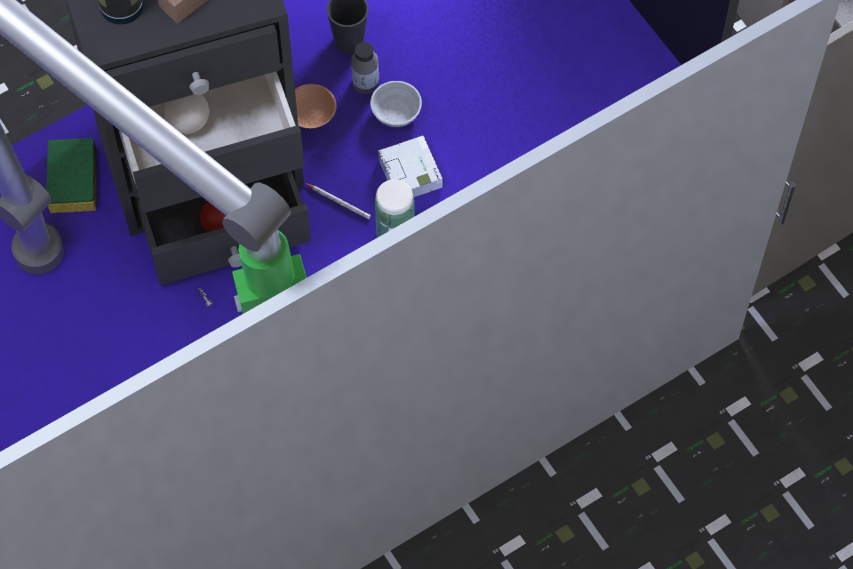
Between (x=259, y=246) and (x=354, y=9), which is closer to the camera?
(x=259, y=246)

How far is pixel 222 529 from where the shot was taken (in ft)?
11.312

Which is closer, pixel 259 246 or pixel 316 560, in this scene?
pixel 259 246

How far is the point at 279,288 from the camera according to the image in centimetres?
295.6

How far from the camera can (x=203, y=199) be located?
3.598 m

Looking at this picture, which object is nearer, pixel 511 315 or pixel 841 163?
pixel 511 315

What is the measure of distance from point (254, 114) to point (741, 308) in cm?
110.4

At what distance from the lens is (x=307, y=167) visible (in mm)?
3643

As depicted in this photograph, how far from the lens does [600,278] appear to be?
3.516 meters

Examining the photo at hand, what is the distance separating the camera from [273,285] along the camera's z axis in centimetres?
294.5

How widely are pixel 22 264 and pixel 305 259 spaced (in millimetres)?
441

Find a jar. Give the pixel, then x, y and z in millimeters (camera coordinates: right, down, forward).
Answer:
(393,205), at (-51, -120, 3459)

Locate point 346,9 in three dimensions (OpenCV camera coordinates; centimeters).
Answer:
(-13.2, -45.0, 370.7)

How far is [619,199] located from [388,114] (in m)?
0.538

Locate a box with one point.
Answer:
(411,165)

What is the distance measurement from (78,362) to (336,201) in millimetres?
482

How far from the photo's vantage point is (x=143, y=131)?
2839 mm

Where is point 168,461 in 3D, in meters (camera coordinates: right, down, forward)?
(-0.355, 0.244, 3.118)

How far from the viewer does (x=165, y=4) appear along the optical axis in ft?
10.326
